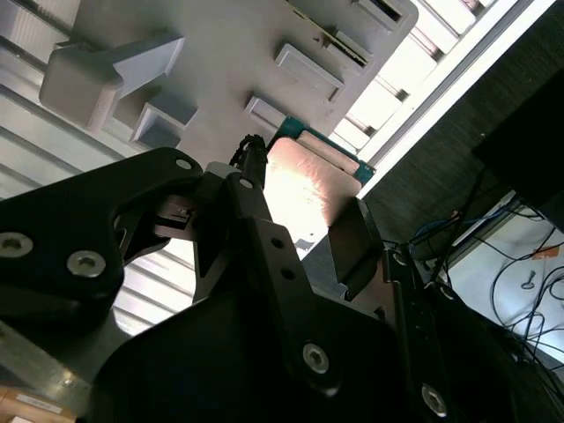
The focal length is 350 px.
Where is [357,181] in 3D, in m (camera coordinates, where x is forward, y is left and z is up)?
(0.148, -0.032, 0.012)

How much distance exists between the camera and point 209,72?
283mm

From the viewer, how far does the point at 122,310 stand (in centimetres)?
44.1

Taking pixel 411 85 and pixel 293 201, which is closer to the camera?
pixel 293 201

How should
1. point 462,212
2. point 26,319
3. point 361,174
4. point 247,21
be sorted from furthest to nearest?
point 462,212
point 247,21
point 361,174
point 26,319

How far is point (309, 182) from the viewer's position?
0.148 metres

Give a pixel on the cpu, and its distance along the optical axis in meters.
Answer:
(310, 189), 0.150 meters

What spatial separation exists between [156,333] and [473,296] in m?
1.569

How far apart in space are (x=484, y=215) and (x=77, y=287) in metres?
1.199

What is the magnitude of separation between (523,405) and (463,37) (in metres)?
0.277

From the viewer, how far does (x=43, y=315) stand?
0.061 m

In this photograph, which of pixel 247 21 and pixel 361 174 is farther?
pixel 247 21

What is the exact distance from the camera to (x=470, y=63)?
0.921ft

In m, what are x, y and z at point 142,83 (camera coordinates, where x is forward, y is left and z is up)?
(0.234, 0.094, 0.085)

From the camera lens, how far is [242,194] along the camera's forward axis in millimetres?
107

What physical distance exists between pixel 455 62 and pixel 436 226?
3.713 ft

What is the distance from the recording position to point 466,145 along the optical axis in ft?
3.920

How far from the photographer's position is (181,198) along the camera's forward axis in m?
0.105
